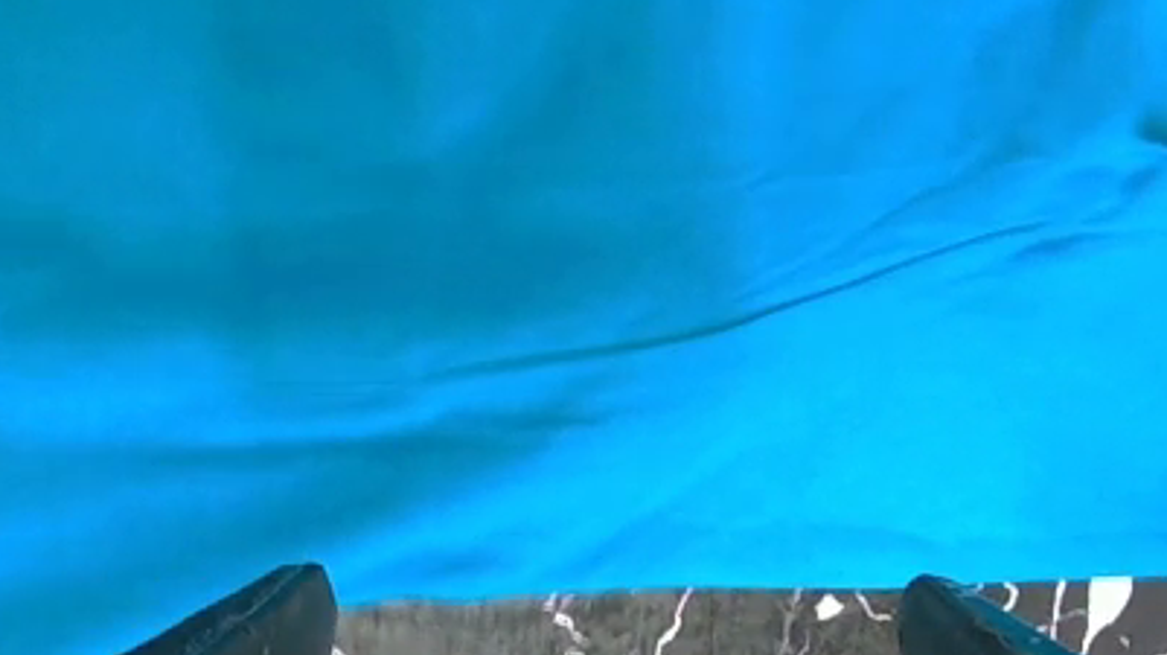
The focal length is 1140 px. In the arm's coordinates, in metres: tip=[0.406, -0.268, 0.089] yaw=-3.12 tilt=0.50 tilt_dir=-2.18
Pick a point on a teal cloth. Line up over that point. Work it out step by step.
Teal cloth: at (429, 167)
Going straight down, the gripper lands at: (505, 395)
Offset right in the picture ~ -0.010 m
Offset up in the picture ~ 0.042 m
Picture right, in the arm's axes = (cos(yaw), sin(yaw)) = (cos(-3.12), sin(-3.12)) = (-1.000, -0.022)
Picture up, in the arm's axes = (-sin(yaw), cos(yaw)) = (0.022, -1.000)
Move = offset right * picture right + offset up * picture up = -0.010 * (-1.000, -0.022) + 0.042 * (0.022, -1.000) = (0.011, -0.042) m
Goal = tip + move = (0.406, -0.268) + (0.011, -0.042) = (0.417, -0.310) m
Length of the move = sqrt(0.011**2 + (-0.042)**2) = 0.043 m
Lined up before the move (within 0.02 m)? 0.043 >= 0.02, so no
